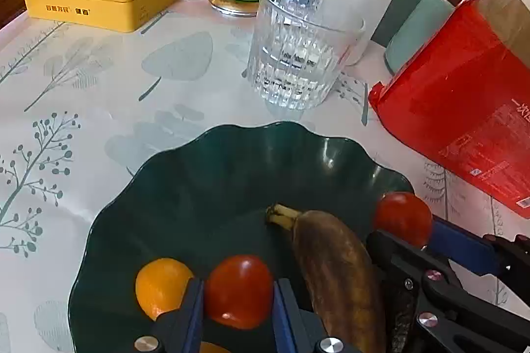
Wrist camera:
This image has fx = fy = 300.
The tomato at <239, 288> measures 26mm across.
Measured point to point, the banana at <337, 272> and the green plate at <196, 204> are 90mm apart.
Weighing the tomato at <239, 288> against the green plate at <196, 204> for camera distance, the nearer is the tomato.
